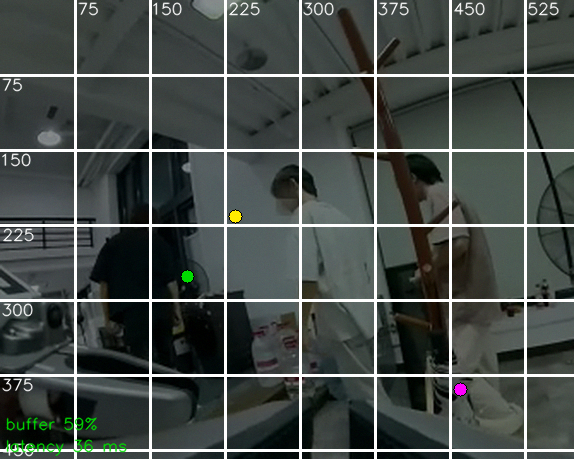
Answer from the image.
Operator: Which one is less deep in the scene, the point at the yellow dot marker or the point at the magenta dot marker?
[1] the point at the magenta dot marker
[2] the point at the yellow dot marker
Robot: 1
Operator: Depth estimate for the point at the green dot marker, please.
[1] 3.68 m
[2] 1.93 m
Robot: 1
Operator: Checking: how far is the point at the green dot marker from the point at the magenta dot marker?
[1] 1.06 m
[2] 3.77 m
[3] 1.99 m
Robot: 2
